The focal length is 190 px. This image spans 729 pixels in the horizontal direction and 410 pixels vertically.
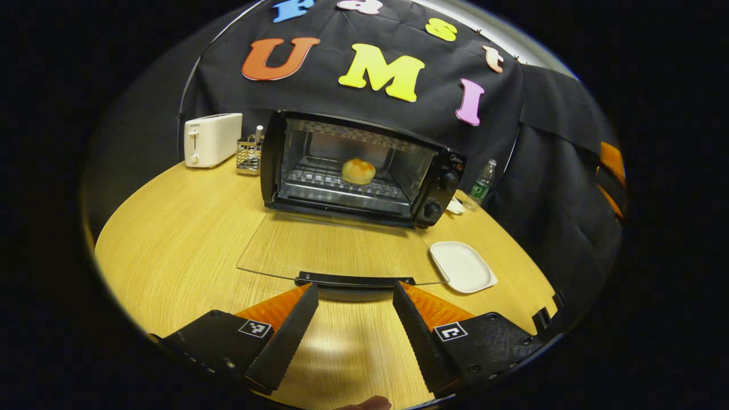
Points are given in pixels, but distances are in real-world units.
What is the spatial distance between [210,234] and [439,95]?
3.007ft

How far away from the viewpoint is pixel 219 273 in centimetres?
15.8

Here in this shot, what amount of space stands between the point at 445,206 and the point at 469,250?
11.9 centimetres

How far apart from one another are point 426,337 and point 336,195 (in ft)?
0.945

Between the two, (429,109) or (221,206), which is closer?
(221,206)

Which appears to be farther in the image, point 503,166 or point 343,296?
point 503,166

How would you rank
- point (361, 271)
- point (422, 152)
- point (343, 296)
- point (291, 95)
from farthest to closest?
point (291, 95) → point (422, 152) → point (361, 271) → point (343, 296)

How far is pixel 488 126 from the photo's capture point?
0.664m

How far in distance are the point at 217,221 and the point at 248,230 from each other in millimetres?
65

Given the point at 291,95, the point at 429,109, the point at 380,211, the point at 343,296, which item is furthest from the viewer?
the point at 429,109

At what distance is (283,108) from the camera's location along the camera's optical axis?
54.1 centimetres

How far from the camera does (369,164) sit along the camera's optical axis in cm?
33.6

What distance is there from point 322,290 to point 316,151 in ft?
1.299

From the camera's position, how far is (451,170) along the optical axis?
0.277 meters

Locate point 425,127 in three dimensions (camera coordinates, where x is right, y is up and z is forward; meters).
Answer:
(0.273, 0.398, 0.676)

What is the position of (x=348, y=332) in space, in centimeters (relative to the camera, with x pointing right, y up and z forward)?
(-1.3, -14.5, 14.8)

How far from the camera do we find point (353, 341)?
0.454 ft

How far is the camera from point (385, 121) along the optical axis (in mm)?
646

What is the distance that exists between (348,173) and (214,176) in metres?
0.352

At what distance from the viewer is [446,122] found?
663 millimetres

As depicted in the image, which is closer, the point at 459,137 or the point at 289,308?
the point at 289,308

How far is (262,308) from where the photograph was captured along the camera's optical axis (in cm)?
8.6

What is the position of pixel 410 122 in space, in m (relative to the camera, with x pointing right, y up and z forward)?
(0.202, 0.412, 0.658)
